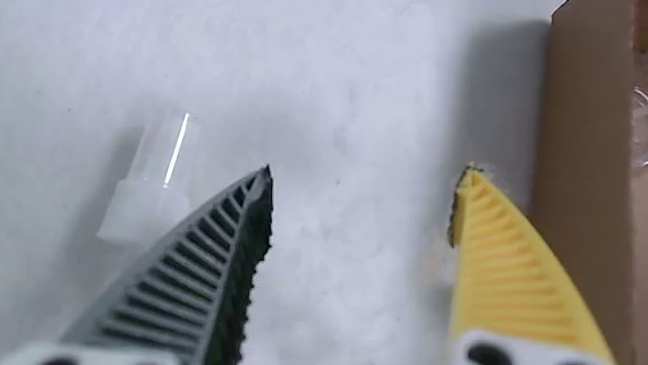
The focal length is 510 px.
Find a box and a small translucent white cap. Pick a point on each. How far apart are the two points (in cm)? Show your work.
Box: at (603, 214), depth ~ 14.8 cm
Small translucent white cap: at (150, 202), depth ~ 15.9 cm
Difference in the image plane ~ 13.4 cm
Depth difference = 15.9 - 14.8 = 1.1 cm
Distance = sqrt(difference in the image plane**2 + depth difference**2) = sqrt(13.4**2 + 1.1**2) = 13.4 cm
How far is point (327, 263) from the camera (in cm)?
16.9
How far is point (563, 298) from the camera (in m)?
0.088
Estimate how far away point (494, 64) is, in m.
0.213
